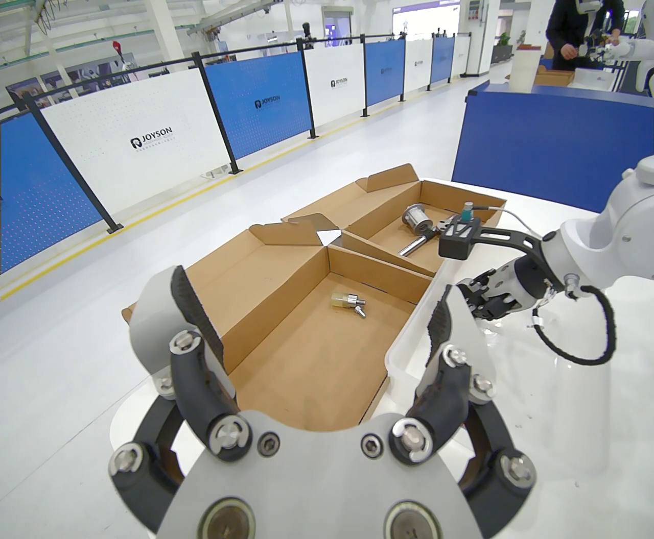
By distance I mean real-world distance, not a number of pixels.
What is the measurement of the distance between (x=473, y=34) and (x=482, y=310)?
7.938 metres

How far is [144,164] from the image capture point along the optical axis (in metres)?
2.274

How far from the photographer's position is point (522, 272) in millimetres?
275

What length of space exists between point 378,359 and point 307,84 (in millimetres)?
3809

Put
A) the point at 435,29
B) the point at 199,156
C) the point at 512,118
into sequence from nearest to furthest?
the point at 512,118, the point at 199,156, the point at 435,29

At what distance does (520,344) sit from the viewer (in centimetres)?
34.6

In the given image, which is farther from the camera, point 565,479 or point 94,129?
point 94,129

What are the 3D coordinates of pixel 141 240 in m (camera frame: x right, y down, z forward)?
(-1.538, -0.312, 2.072)

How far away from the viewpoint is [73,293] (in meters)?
1.650

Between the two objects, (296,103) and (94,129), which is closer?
(94,129)

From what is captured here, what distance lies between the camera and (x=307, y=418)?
301mm

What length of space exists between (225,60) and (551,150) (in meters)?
3.364

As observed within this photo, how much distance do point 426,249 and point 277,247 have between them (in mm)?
328

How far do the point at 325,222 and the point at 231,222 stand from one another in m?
1.728

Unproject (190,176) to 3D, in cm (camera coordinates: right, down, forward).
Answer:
(-139.1, -108.8, 261.9)

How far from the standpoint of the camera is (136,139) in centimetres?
214.1

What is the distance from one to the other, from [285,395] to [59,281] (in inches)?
97.35

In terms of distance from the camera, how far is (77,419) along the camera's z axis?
97.9cm

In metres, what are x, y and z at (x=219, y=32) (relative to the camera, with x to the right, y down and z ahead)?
(-1.550, -3.839, 3.586)

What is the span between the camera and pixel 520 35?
16.037 feet

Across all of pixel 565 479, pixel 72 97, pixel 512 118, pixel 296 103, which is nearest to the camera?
pixel 565 479

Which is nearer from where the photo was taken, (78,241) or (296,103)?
(78,241)

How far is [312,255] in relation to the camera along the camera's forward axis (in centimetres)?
46.6
